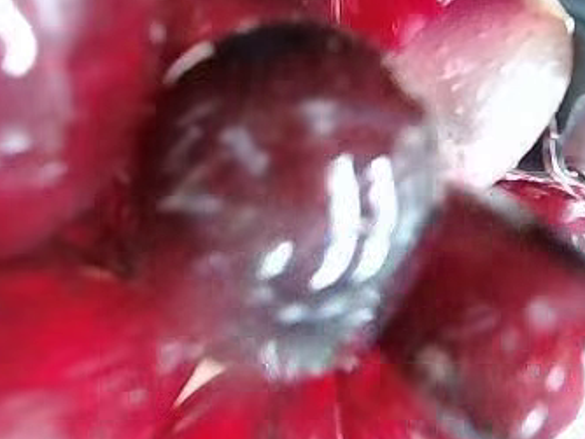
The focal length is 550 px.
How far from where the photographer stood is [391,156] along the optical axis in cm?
7.3

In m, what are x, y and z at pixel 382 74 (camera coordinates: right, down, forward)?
(0.013, -0.021, 0.076)

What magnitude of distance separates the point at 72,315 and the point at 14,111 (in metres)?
0.03

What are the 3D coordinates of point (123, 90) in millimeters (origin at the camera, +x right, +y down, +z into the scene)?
(-22, -17, 74)

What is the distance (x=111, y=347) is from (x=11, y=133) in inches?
1.19

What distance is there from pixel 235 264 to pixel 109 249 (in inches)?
0.79

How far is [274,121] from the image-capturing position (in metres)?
0.07

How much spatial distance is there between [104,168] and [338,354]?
0.144 feet

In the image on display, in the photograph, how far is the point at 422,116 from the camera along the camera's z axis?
78 millimetres

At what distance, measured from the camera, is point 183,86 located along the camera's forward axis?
76 mm

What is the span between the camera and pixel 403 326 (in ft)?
0.28

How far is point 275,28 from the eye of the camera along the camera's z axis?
0.08 m

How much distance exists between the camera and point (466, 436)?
0.269 ft

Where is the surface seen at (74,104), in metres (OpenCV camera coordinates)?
(-0.027, -0.014, 0.070)

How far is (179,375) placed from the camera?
83 millimetres

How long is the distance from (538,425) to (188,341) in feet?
0.17

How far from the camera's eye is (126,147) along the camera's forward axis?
78mm
